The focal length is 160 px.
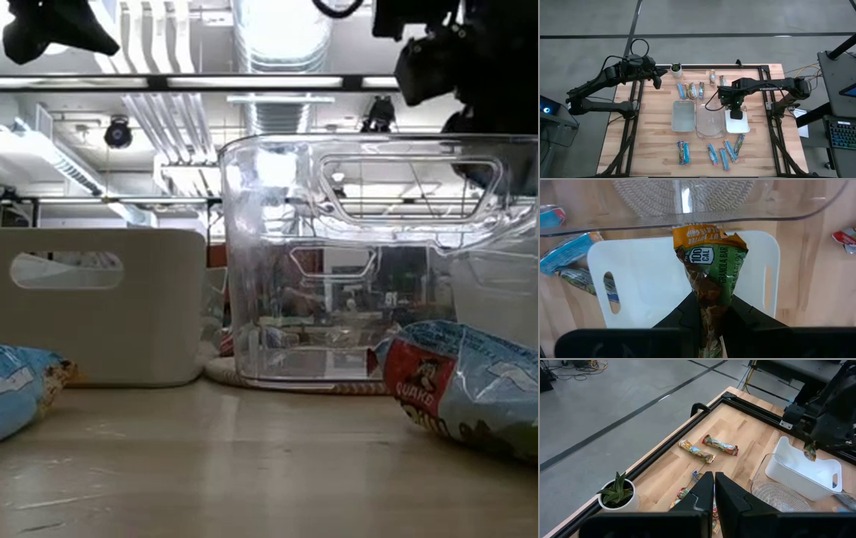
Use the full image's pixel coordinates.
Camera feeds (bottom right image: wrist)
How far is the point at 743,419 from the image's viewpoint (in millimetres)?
707

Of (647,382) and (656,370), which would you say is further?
(656,370)

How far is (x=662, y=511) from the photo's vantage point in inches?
16.10

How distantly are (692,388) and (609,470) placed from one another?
5.701ft

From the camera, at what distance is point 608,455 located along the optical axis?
1505 mm

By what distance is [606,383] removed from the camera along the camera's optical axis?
7.485 feet

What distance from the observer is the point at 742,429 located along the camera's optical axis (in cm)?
66.1

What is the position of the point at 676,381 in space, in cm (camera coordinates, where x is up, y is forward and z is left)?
(111.6, 257.9, 37.8)

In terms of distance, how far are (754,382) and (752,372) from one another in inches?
79.30

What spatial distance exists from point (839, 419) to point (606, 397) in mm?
2401

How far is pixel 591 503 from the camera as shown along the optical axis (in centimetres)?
37.2

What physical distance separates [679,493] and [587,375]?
9.197ft

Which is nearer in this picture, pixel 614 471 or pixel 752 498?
pixel 752 498

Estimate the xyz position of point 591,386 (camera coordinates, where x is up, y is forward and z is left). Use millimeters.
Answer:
(876, 2181, 1486)

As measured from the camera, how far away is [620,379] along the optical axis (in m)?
2.397

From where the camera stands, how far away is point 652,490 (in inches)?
17.36

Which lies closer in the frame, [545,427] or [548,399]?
[545,427]
